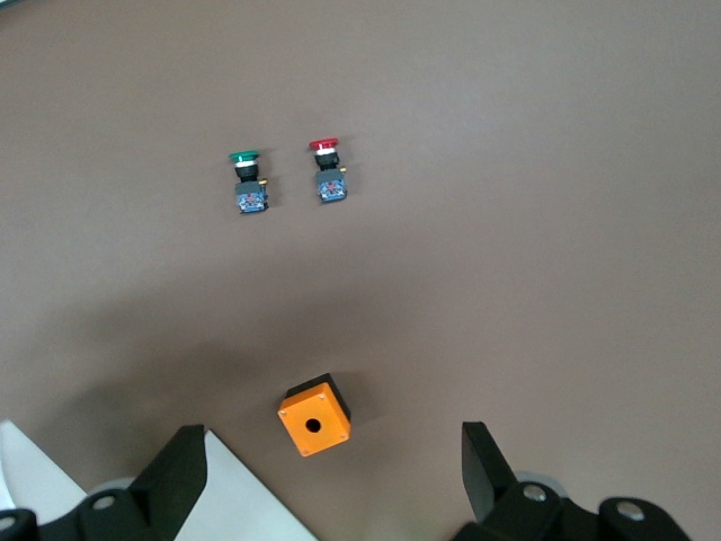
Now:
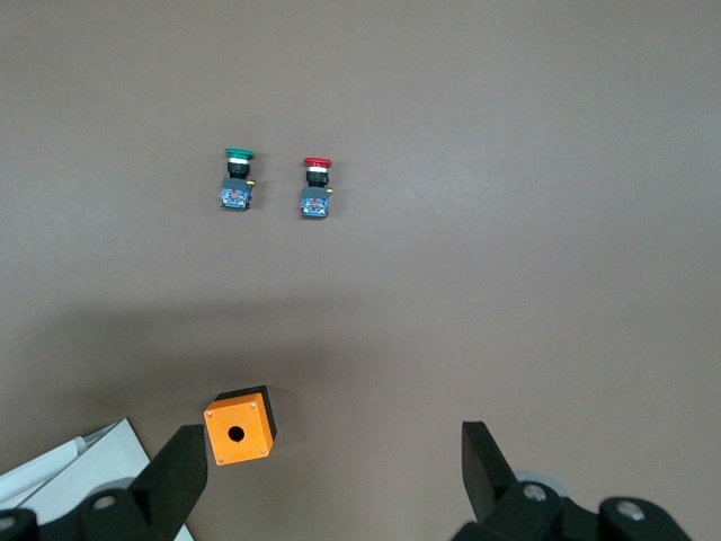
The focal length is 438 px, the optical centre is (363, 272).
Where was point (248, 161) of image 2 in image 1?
[254, 161]
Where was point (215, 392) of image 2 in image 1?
[284, 389]
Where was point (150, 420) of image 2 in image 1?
[232, 427]
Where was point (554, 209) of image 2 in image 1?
[584, 126]
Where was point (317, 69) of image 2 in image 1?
[298, 45]
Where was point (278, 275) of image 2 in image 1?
[314, 266]
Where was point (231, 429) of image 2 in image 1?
[308, 423]
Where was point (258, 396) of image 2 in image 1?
[325, 385]
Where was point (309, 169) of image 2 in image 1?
[317, 153]
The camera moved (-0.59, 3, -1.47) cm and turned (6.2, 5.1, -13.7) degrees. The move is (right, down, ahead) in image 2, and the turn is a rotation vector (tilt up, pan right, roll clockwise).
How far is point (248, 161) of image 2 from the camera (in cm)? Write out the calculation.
Same point in image 1: (254, 161)
Lens distortion: small
Without the rotation = (254, 161) rotated by (-6.2, -5.1, 13.7) degrees = (239, 181)
Parallax in y = 181 - 161 = 20 px
Pixels from centre = 181 - 272 = -91 px
Depth = (focal length * move down - pixels from centre * move ahead) / parallax = (438 * 3 - (-91) * (-1.47)) / 20 = (1314 - 133.77) / 20 = 1180.23 / 20 = 59.0 cm
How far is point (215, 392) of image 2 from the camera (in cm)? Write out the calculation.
Same point in image 1: (284, 389)
Lens distortion: small
Without the rotation = (284, 389) rotated by (-6.2, -5.1, 13.7) degrees = (207, 416)
Parallax in y = 416 - 392 = 24 px
Pixels from centre = 416 - 272 = 144 px
Depth = (focal length * move down - pixels from centre * move ahead) / parallax = (438 * 3 - 144 * (-1.47)) / 24 = (1314 - (-211.68)) / 24 = 1525.68 / 24 = 63.6 cm
